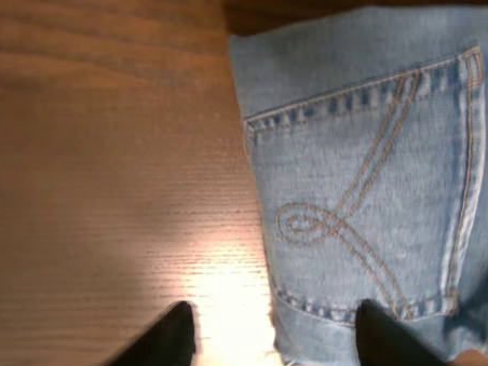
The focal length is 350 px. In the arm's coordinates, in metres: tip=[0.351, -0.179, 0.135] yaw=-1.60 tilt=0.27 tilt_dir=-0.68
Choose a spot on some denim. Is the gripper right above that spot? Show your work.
Denim: at (485, 274)
Where the gripper would land: (238, 194)
Error right in the picture ≈ 0.182 m
Error up in the picture ≈ -0.063 m
Picture right, in the arm's axes = (cos(yaw), sin(yaw)) = (cos(-1.60), sin(-1.60)) = (-0.029, -1.000)
Picture up, in the arm's axes = (-sin(yaw), cos(yaw)) = (1.000, -0.029)
Move = error right * picture right + error up * picture up = 0.182 * (-0.029, -1.000) + (-0.063) * (1.000, -0.029) = (-0.068, -0.180) m
Goal = tip + move = (0.351, -0.179) + (-0.068, -0.180) = (0.283, -0.359) m
Length of the move = sqrt((-0.068)^2 + (-0.180)^2) = 0.192 m
Lined up (within 0.02 m)? 0.192 >= 0.02, so no
